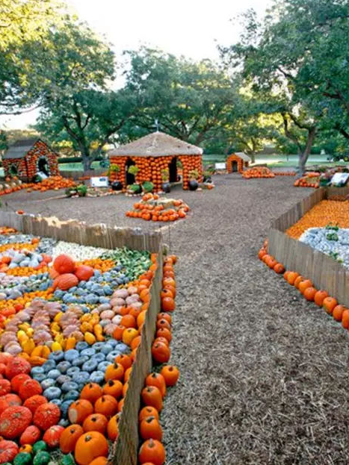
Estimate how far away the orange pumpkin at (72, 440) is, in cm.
334.8
